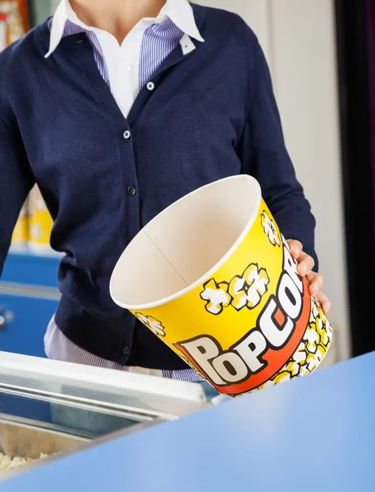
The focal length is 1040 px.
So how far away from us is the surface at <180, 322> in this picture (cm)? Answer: Around 114.0 cm.
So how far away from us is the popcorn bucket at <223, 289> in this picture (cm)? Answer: Around 113.0 cm.
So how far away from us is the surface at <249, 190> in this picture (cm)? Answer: Around 127.8 cm.
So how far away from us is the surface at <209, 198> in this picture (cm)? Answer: Around 131.9 cm.
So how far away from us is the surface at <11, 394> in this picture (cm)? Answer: Around 124.1 cm.
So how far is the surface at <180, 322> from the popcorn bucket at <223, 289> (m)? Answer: I'd say 0.060 m.
